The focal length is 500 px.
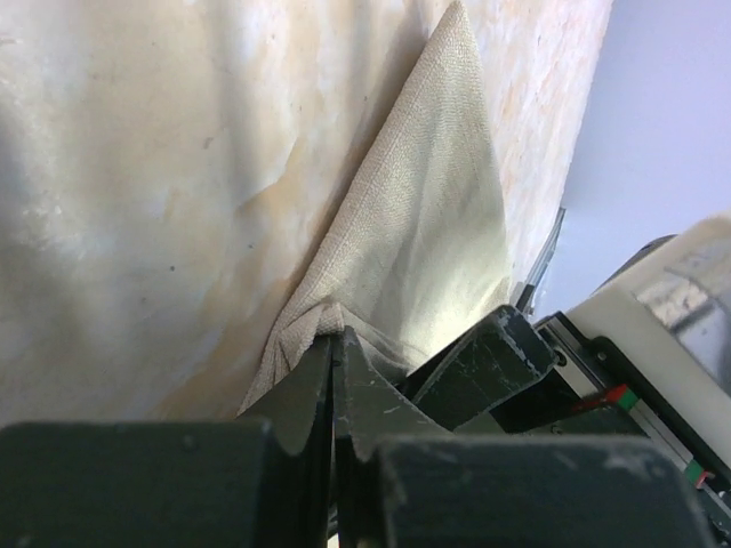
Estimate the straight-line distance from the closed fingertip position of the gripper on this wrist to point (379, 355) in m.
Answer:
0.044

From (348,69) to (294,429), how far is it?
94 millimetres

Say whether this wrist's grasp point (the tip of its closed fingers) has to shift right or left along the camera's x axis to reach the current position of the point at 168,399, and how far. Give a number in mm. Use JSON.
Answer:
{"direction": "left", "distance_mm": 32}

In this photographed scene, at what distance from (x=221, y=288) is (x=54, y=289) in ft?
0.128

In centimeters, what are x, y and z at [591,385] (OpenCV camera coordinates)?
(6.4, 3.2, 14.6)

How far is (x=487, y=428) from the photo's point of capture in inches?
6.33

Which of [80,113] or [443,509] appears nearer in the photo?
[443,509]

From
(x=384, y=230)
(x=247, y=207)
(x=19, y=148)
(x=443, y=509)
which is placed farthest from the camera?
(x=384, y=230)

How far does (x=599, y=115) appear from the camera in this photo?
0.717m

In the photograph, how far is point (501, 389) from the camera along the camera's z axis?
143 mm

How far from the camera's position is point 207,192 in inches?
3.74

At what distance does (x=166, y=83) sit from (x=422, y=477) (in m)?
0.075

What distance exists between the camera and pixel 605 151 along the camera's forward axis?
2.416 feet

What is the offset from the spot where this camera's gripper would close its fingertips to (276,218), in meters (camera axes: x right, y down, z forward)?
(-0.011, -0.033, -0.030)

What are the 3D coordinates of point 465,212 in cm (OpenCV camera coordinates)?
(4.7, -2.9, 23.7)

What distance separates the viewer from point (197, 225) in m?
0.095

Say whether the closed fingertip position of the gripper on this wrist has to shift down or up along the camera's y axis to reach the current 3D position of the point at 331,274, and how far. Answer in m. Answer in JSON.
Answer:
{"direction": "up", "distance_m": 0.019}

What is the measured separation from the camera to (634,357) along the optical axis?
140mm

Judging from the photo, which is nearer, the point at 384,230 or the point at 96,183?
the point at 96,183

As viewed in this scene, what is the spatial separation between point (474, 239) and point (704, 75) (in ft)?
1.879

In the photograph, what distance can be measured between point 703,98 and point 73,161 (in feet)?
2.546

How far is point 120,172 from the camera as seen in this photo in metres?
0.076

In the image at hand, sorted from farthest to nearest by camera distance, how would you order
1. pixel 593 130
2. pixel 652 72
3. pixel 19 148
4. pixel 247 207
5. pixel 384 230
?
1. pixel 593 130
2. pixel 652 72
3. pixel 384 230
4. pixel 247 207
5. pixel 19 148

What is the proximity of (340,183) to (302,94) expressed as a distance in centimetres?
3.3

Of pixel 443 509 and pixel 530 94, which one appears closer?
pixel 443 509

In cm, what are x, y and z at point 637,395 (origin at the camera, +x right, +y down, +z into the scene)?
(7.5, 3.4, 14.2)

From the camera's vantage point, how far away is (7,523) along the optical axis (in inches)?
1.10
